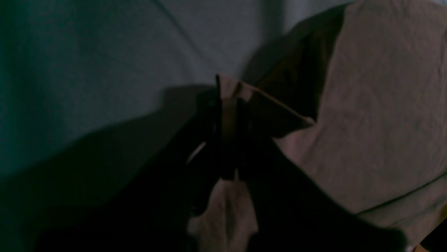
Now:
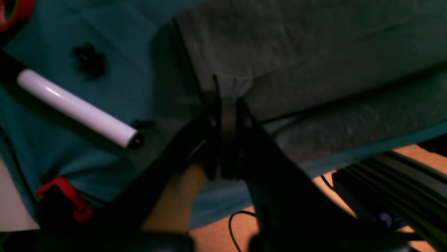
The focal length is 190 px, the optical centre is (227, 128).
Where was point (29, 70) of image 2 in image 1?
out of view
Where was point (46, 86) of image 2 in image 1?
out of view
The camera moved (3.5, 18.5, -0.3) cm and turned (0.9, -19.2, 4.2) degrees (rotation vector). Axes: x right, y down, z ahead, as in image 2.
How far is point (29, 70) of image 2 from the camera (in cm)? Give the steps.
In image 1: out of view, so can't triangulate
Estimated depth ≈ 15.2 cm
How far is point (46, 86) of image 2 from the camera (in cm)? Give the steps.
In image 1: out of view, so can't triangulate
Estimated depth ≈ 15.0 cm
